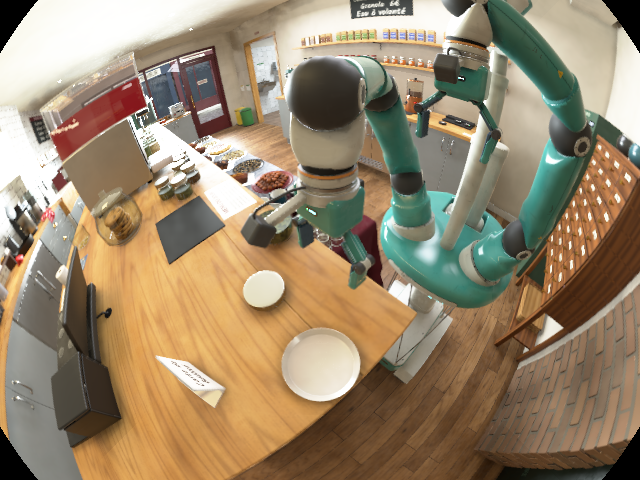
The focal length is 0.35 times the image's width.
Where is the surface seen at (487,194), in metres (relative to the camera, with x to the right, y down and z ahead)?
(0.576, -0.157, 0.607)

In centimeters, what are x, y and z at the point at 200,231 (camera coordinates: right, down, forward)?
(-29.8, -2.1, 50.3)

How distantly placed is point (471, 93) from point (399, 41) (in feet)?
8.196

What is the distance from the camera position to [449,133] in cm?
160.7

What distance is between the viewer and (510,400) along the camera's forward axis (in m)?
0.769

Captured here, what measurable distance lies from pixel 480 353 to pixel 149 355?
1785 mm

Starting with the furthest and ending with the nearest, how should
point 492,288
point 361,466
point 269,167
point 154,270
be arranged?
point 269,167
point 361,466
point 492,288
point 154,270

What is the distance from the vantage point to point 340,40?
6.946 ft

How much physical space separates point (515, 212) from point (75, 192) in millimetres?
5585

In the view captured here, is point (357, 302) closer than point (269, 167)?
Yes

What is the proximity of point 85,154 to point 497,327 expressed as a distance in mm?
2627

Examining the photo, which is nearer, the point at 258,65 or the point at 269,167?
the point at 269,167

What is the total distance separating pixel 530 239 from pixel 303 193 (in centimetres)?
53.7

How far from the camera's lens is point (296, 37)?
8.626 ft

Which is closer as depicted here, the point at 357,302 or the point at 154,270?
the point at 357,302

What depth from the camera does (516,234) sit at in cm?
41.0

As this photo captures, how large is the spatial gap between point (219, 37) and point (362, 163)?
5097 millimetres

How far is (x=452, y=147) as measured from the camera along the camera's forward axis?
5.528 ft

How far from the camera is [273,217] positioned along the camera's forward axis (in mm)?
212

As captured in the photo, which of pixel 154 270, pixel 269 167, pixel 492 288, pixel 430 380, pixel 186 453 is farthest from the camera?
pixel 269 167

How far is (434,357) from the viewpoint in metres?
1.207

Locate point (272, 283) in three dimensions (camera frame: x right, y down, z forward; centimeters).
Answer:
(-8.1, 7.5, 37.2)

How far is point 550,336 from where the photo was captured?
0.802 metres
